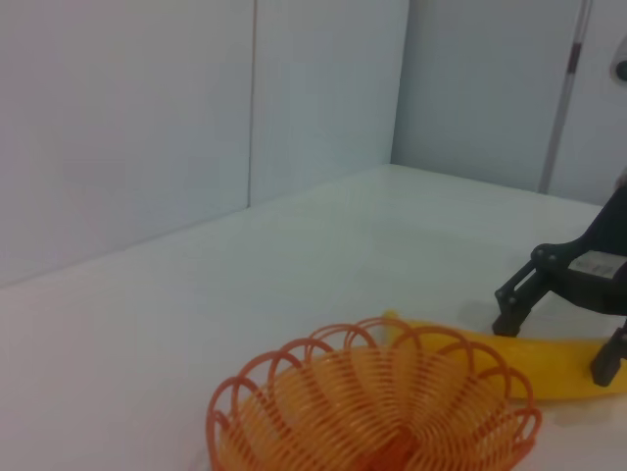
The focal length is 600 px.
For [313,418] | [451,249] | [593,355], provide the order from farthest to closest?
[451,249]
[593,355]
[313,418]

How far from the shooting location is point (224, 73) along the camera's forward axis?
0.637m

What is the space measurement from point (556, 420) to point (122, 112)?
1.395ft

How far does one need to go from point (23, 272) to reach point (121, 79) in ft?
0.606

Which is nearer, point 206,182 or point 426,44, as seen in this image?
point 206,182

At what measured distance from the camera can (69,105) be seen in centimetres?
49.2

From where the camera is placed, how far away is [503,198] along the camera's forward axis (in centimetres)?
87.2

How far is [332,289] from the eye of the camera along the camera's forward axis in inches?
20.67

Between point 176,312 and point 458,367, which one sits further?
point 176,312

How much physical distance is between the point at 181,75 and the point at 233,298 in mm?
236

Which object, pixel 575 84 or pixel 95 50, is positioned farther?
pixel 575 84

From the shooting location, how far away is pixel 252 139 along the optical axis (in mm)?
705

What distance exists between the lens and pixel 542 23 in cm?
88.0

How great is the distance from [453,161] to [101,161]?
64.4 centimetres

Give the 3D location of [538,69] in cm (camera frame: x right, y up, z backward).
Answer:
(34.5, 25.2, -89.9)

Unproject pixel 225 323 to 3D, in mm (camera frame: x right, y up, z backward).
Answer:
(-62, -65, -455)

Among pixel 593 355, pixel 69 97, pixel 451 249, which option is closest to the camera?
pixel 593 355

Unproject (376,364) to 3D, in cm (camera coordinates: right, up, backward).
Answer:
(4.0, -7.3, -34.4)

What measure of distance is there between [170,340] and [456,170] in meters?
0.706

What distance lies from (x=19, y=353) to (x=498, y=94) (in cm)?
79.0

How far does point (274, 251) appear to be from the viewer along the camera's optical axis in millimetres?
602

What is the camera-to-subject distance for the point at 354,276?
559 millimetres

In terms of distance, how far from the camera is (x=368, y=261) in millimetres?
597
